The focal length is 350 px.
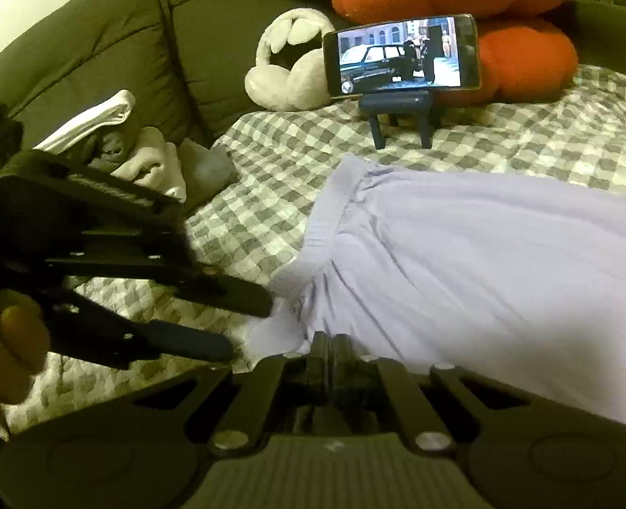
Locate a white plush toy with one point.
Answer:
[288,64]

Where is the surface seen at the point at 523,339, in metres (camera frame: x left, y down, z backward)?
(-0.096, 0.039, -0.134)

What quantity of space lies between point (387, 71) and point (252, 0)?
0.415 m

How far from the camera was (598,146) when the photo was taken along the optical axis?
0.214 metres

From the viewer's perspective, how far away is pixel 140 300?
0.288 meters

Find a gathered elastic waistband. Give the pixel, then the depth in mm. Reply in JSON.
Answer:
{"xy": [325, 226], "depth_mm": 257}

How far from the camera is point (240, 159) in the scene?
46.5cm

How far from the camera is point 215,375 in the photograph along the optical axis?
0.087 m

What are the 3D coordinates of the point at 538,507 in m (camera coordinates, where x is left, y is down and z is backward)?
(-0.034, 0.039, -0.034)

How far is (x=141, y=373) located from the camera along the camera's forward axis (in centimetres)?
22.1

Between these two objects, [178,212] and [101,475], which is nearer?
[101,475]

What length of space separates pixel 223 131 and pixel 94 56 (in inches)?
11.91

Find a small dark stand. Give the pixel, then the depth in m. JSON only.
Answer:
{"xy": [397, 103], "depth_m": 0.302}

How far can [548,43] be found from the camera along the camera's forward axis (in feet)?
0.985

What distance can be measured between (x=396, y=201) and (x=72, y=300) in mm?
215

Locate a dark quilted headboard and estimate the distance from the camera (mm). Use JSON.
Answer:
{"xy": [111, 50], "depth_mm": 459}

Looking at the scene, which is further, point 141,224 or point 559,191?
point 559,191

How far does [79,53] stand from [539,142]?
0.704 metres

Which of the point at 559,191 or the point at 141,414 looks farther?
the point at 559,191

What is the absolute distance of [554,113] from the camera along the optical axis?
29.1 centimetres

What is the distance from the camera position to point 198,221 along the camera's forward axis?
0.368 meters
